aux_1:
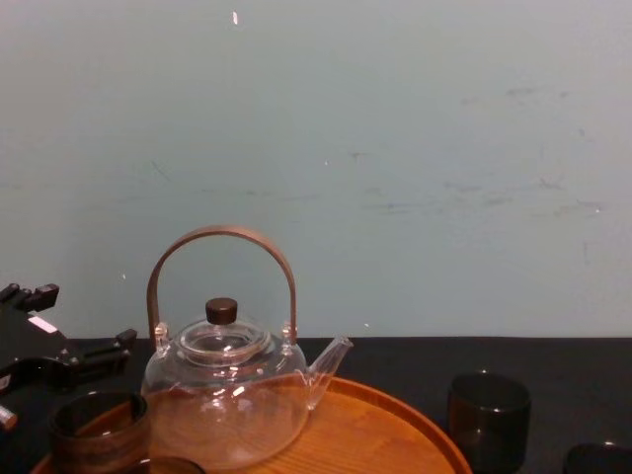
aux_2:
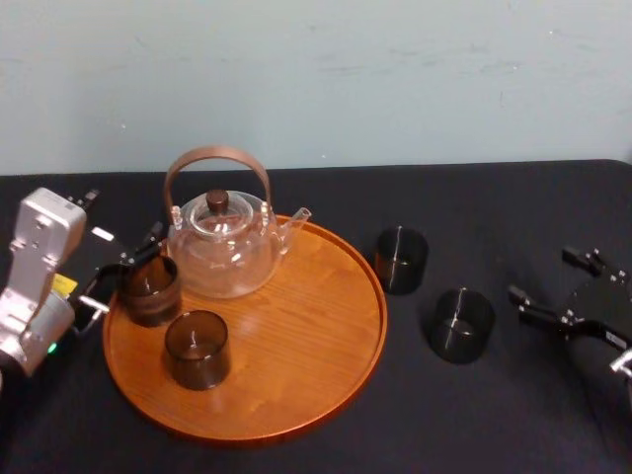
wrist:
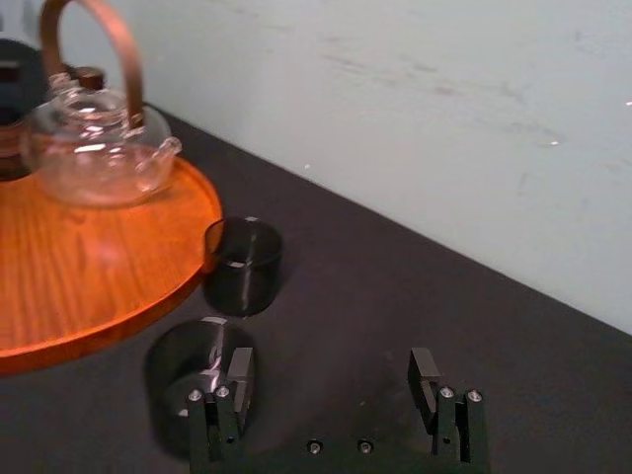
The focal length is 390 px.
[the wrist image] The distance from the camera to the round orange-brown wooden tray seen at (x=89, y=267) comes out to 33 centimeters.
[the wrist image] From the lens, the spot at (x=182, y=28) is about 54 centimeters away.
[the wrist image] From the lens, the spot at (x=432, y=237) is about 49 centimeters away.
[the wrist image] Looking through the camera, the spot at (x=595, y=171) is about 37 centimeters away.
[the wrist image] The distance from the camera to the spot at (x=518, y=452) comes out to 28 centimeters.
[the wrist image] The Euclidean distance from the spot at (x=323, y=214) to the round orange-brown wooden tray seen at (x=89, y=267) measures 25 centimeters.
